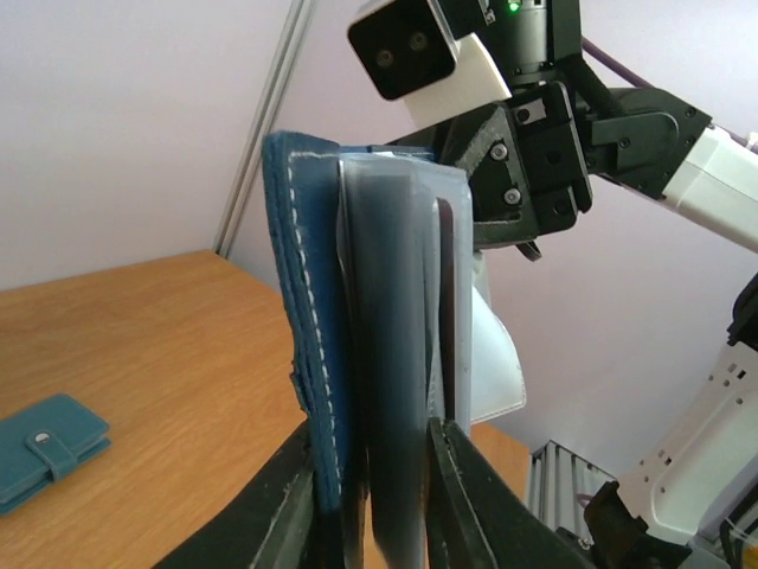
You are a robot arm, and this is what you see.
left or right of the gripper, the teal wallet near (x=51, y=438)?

Left.

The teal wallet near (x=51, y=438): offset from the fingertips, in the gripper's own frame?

Left by 11.5 inches; down by 9.1 inches; forward by 9.0 inches.

